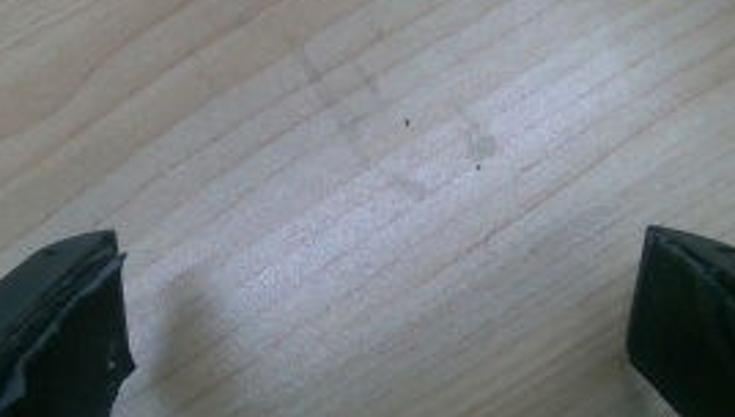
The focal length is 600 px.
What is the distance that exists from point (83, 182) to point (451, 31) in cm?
8.1

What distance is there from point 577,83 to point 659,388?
6.0 centimetres

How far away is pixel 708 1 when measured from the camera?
0.126 metres

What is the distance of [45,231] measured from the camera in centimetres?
11.4

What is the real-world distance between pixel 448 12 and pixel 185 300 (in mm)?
79

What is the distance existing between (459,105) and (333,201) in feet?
0.103

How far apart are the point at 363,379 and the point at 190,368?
0.105ft

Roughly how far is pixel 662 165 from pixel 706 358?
0.158 ft

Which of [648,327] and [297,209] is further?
[297,209]

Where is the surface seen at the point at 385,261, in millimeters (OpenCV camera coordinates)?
(3, 10, 113)

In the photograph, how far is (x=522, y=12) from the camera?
12.5 centimetres

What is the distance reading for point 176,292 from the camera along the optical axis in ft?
0.365

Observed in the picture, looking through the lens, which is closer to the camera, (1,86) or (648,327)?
(648,327)

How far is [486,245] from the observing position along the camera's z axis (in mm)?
113

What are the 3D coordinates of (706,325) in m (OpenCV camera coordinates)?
(0.042, 0.015, 0.078)

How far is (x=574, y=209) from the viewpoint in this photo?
0.115m

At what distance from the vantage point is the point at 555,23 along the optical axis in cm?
12.5

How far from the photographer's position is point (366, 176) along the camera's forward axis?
0.383 ft

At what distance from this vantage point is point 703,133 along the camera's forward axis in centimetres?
11.9

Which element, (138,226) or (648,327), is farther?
(138,226)

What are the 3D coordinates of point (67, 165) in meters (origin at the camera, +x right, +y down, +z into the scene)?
(-0.062, -0.009, 0.118)
